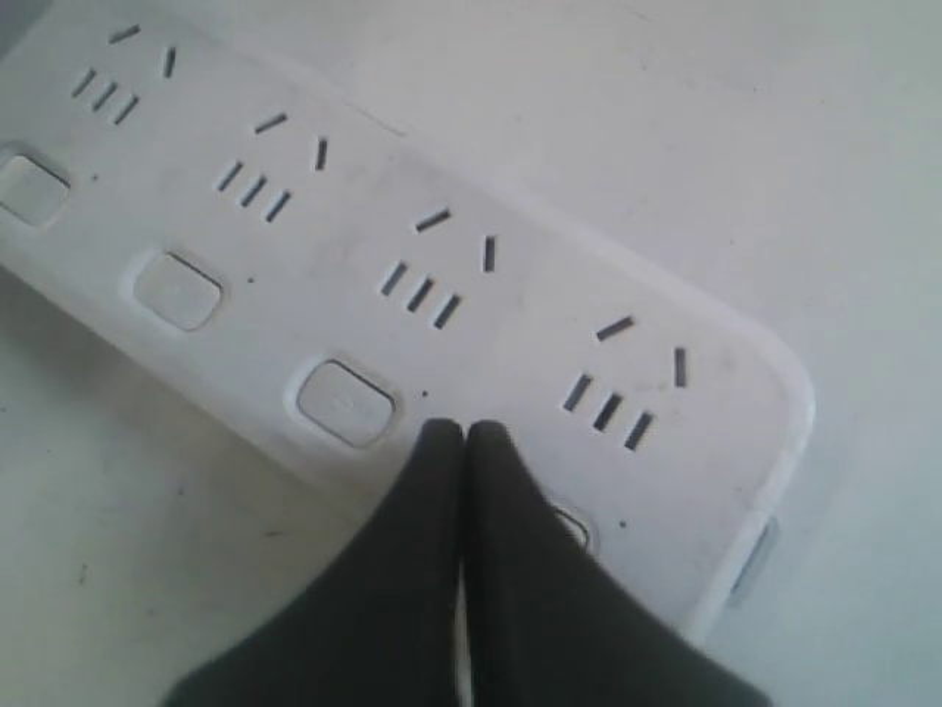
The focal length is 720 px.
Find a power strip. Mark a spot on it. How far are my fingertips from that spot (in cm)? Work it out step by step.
Where the fingertips would meet: pixel (465, 513), depth: about 12.0 cm
Power strip: pixel (331, 290), depth: about 13.0 cm
Forward = object depth - fingertip depth = 13.0 - 12.0 = 1.0 cm
Right of the fingertips: about -2.4 cm
Down from the fingertips: about -3.7 cm
Total distance = sqrt(forward^2 + right^2 + down^2) = sqrt(1.0^2 + (-2.4)^2 + (-3.7)^2) = 4.5 cm
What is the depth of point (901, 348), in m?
0.145
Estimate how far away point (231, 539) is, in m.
0.147
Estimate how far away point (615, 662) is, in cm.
6.7
